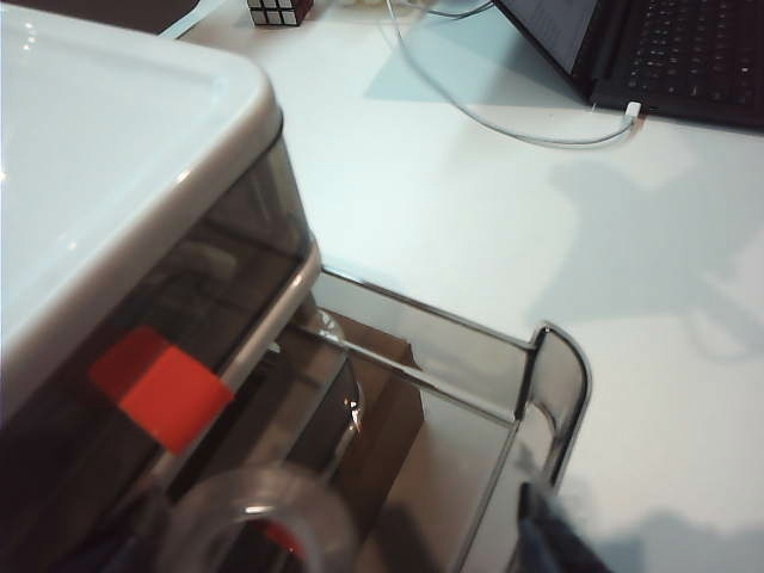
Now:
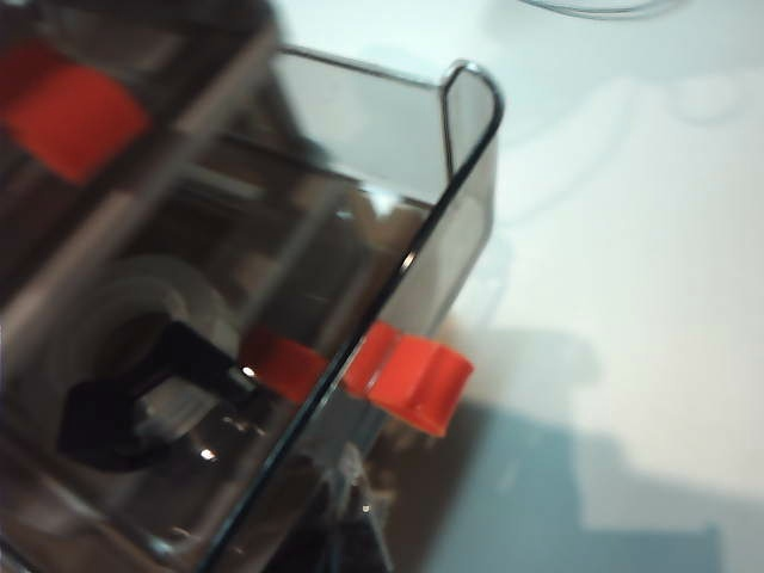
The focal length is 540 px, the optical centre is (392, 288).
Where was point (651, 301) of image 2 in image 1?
[606, 418]
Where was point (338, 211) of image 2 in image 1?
[342, 375]
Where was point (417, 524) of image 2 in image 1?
out of view
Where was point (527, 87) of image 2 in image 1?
[489, 208]
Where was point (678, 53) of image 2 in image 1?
[619, 182]
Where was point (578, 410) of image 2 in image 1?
hidden
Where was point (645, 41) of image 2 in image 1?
[590, 170]
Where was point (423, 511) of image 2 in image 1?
out of view
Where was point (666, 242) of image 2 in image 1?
[617, 361]
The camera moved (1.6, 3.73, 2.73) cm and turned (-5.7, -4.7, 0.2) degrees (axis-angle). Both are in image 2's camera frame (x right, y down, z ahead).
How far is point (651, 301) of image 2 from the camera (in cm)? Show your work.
Match in image 1: (606, 418)
Lens distortion: small
With the camera's turn undone = (606, 418) rotated by (5.7, 4.7, -0.2) degrees = (655, 365)
Shift in y = 365 - 301 = 64 px
Pixels from centre = 365 - 288 = 77 px
Depth = (focal length * move down - pixels from centre * move ahead) / shift = (540 * 3.73 - 77 * 2.73) / 64 = (2014.2 - 210.21) / 64 = 1803.99 / 64 = 28.2 cm
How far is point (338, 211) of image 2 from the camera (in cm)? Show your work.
Match in image 1: (342, 375)
Lens distortion: small
With the camera's turn undone = (342, 375) rotated by (5.7, 4.7, -0.2) degrees = (387, 320)
Shift in y = 320 - 211 = 109 px
Pixels from centre = 320 - 288 = 32 px
Depth = (focal length * move down - pixels from centre * move ahead) / shift = (540 * 3.73 - 32 * 2.73) / 109 = (2014.2 - 87.36) / 109 = 1926.84 / 109 = 17.7 cm
